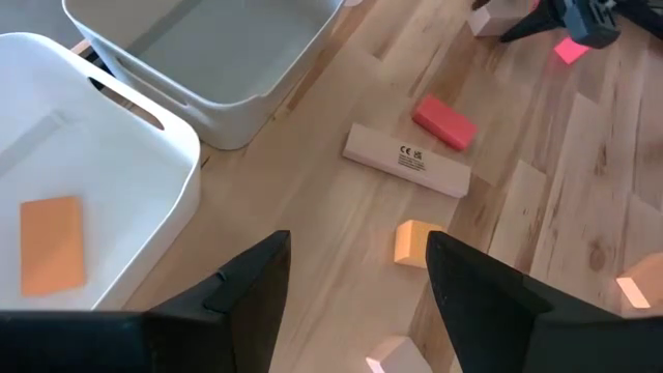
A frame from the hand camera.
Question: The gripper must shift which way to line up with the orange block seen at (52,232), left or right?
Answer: left

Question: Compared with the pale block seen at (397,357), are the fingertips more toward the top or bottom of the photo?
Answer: top

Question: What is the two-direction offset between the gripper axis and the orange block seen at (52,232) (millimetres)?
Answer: 193 to the left, then 44 down

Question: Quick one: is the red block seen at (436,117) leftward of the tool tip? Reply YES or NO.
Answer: NO

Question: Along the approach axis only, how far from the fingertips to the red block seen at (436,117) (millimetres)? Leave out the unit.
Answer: 233

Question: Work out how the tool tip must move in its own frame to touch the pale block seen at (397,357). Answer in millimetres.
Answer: 32 to the right, then 129 down, then 77 forward

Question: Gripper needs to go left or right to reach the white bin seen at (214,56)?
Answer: left

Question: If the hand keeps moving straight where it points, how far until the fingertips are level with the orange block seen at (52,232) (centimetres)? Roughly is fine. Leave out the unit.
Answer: 10

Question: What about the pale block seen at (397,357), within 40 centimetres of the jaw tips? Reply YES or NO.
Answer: YES

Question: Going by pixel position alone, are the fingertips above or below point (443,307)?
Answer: above

